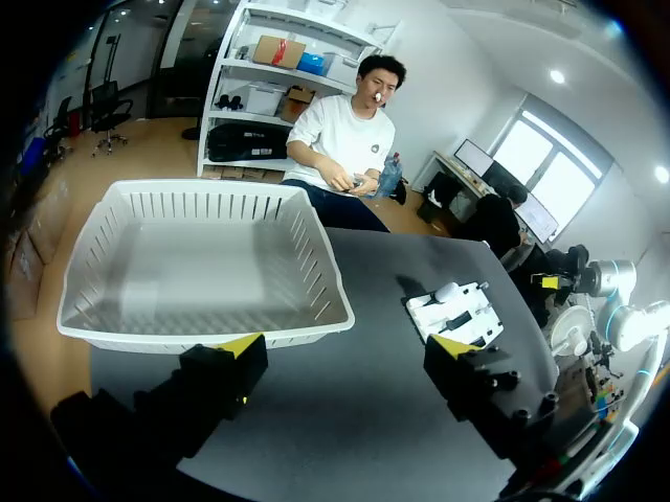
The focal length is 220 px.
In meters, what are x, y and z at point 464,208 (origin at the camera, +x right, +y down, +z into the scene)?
(1.769, -0.700, 2.878)

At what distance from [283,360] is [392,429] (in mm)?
167

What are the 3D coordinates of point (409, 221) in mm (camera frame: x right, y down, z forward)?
(711, -380, 2326)

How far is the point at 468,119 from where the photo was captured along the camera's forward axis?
2.254 m

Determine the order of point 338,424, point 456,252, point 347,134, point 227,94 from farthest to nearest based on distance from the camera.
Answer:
point 227,94 → point 347,134 → point 456,252 → point 338,424

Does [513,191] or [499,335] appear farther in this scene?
[513,191]

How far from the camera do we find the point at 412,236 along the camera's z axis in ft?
1.834

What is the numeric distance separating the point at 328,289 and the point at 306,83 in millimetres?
2032

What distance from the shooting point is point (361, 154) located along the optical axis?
3.086 feet

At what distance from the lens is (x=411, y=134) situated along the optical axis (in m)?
2.324

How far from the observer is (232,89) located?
129.6cm

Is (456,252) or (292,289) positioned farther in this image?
(456,252)

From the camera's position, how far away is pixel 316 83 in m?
1.526

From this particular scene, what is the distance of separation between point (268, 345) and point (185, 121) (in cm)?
337.3

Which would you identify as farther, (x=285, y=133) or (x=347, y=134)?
(x=285, y=133)

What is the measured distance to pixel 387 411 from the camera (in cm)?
23.0

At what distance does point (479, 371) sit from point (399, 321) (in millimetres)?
297

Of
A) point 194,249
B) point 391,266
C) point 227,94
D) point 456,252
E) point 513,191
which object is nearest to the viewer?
point 194,249

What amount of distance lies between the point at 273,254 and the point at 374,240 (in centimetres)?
22.6

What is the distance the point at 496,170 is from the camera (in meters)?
2.084

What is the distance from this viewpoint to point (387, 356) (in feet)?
0.959

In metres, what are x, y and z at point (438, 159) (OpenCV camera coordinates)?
(1.303, -1.348, 2.678)

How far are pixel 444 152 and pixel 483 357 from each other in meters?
3.260
